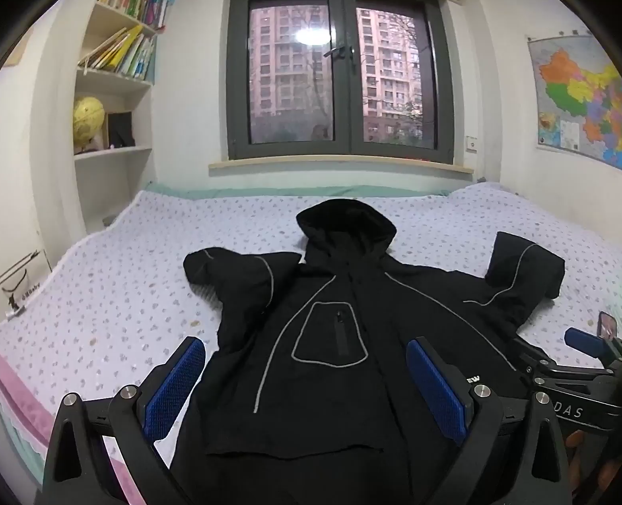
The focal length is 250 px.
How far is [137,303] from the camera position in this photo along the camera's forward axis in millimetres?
424

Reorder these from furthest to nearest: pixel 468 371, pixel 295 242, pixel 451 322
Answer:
pixel 295 242 > pixel 451 322 > pixel 468 371

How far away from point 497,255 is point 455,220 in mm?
456

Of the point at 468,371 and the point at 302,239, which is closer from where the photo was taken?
the point at 468,371

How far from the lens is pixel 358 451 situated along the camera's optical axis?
17.8cm

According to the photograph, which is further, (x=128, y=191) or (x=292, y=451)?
(x=128, y=191)

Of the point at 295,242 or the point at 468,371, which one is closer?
the point at 468,371

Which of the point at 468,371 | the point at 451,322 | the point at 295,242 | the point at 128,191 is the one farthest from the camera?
the point at 128,191

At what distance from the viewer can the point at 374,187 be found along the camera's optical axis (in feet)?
3.660

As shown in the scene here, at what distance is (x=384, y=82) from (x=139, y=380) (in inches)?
58.56

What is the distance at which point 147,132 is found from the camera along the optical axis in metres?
0.935

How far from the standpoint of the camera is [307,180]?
43.56 inches

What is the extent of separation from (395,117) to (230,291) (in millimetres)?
1236

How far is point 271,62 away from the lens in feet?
3.228

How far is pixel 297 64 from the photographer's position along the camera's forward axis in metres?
0.995

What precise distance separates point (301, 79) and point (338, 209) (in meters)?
0.862

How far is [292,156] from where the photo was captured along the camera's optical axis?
1046 millimetres

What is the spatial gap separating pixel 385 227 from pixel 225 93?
3.380ft

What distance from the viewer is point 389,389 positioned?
0.257m

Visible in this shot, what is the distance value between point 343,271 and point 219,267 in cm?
26.6

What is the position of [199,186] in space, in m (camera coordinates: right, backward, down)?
(-0.539, -1.080, -0.329)

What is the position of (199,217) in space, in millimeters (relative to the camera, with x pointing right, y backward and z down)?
(-425, -865, -138)

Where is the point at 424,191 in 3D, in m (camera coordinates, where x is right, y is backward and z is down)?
(0.578, -1.142, -0.318)
